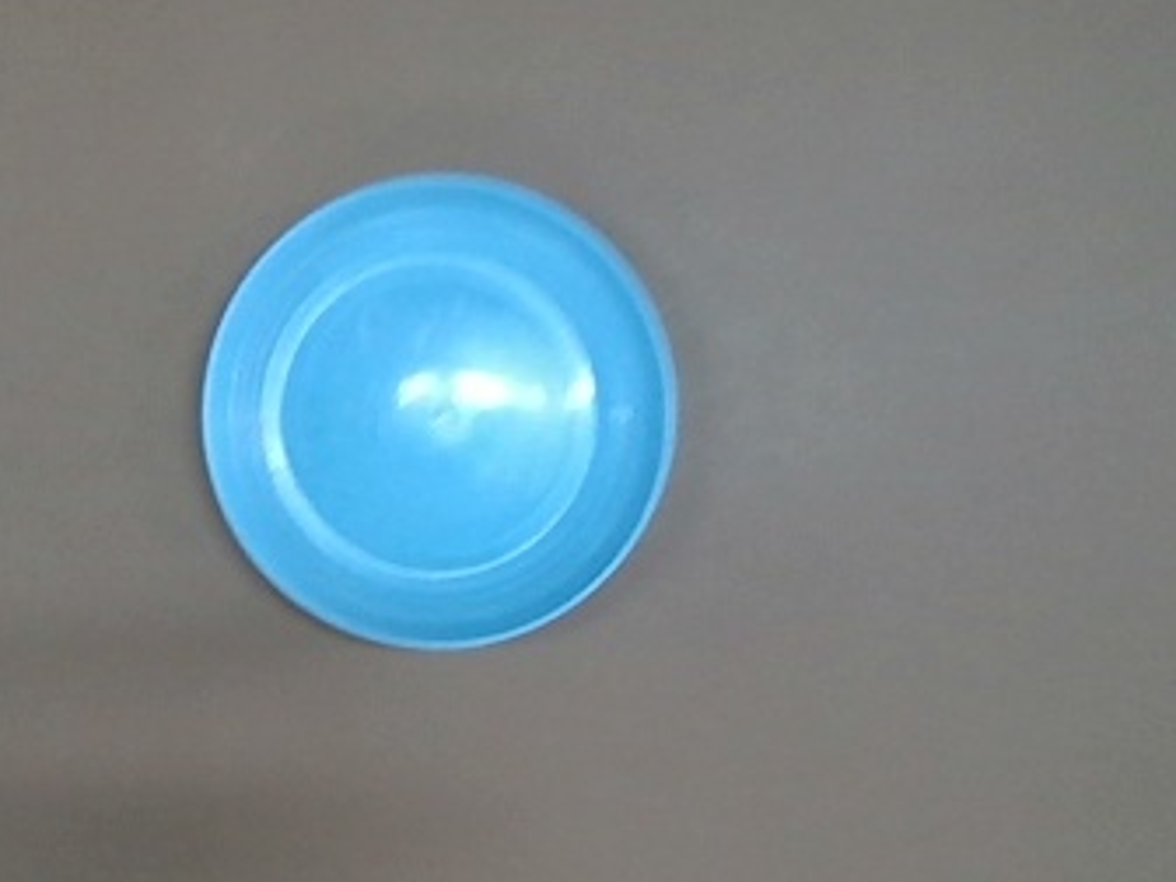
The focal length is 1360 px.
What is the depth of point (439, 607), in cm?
58.4
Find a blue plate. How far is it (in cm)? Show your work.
Location: (442, 400)
Edges: (204, 413), (673, 413)
Span in pixels = 673 - 204 = 469 px
Physical span ≈ 19.8 cm
Distance from the camera = focal length × physical span / span in pixels = 1360 × 19.8 / 469 = 57.4 cm
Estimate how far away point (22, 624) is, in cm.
60.1
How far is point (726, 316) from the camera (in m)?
0.59
